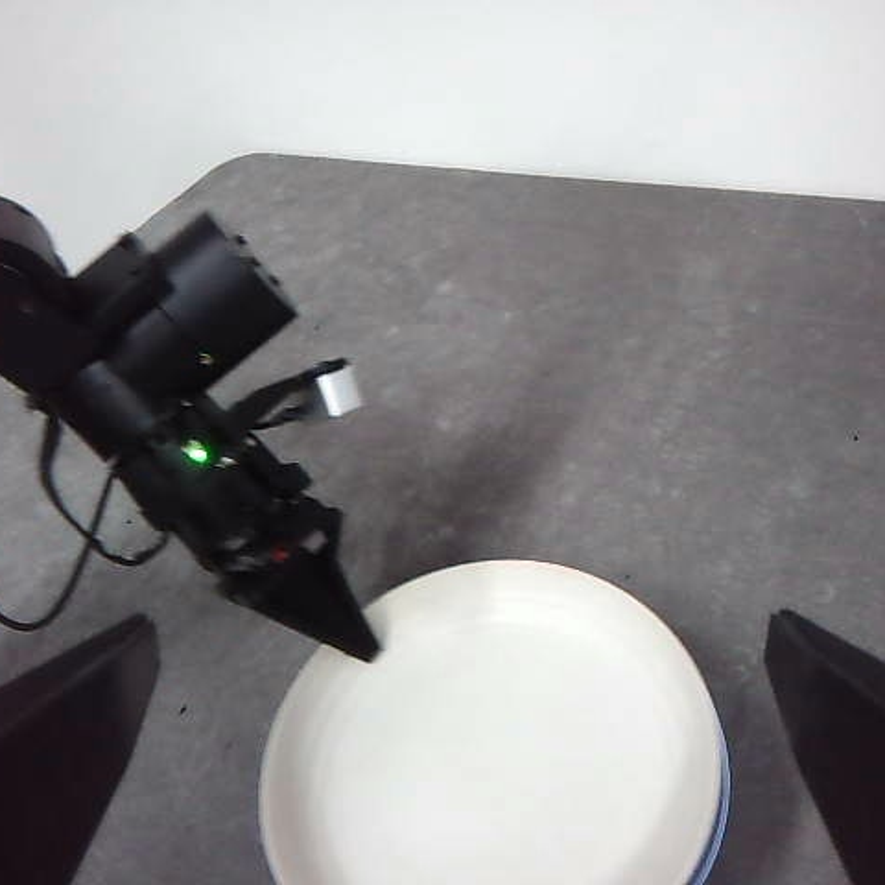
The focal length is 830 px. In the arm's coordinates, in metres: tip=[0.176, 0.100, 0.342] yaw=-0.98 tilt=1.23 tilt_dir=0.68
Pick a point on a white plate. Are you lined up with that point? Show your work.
White plate: pixel (493, 736)
Spot straight below the gripper: below the image
Offset right in the image ≈ -0.050 m
Offset up in the image ≈ 0.138 m
Image right, in the arm's axes = (cos(yaw), sin(yaw)) = (cos(-0.98), sin(-0.98)) = (0.557, -0.830)
Image up, in the arm's axes = (-sin(yaw), cos(yaw)) = (0.830, 0.557)
Move = offset right · image right + offset up · image up = -0.050 · (0.557, -0.830) + 0.138 · (0.830, 0.557) = (0.087, 0.118) m
Target = tip + move = (0.176, 0.100) + (0.087, 0.118) = (0.263, 0.218) m
Length of the move = √(0.087² + 0.118²) = 0.147 m
Lined up (within 0.02 m)? 0.147 ≥ 0.02, so no
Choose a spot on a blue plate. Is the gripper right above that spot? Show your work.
Blue plate: pixel (723, 804)
Spot straight below the gripper: below the image
Offset right in the image ≈ 0.050 m
Offset up in the image ≈ 0.085 m
Image right, in the arm's axes = (cos(yaw), sin(yaw)) = (cos(-0.98), sin(-0.98)) = (0.557, -0.830)
Image up, in the arm's axes = (-sin(yaw), cos(yaw)) = (0.830, 0.557)
Move = offset right · image right + offset up · image up = 0.050 · (0.557, -0.830) + 0.085 · (0.830, 0.557) = (0.098, 0.006) m
Target = tip + move = (0.176, 0.100) + (0.098, 0.006) = (0.274, 0.106) m
Length of the move = √(0.098² + 0.006²) = 0.098 m
Lined up (within 0.02 m)? 0.098 ≥ 0.02, so no
